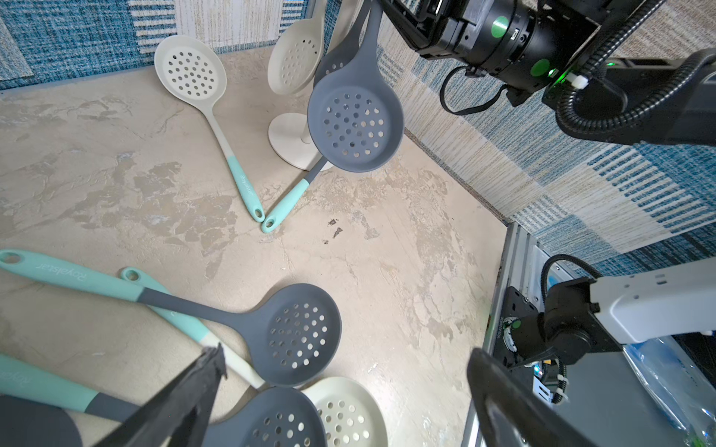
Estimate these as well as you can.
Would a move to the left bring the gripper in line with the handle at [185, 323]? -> Yes
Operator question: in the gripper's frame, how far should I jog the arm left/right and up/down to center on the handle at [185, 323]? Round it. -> Left 17 centimetres / down 12 centimetres
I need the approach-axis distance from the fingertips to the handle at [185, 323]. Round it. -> ~12 centimetres
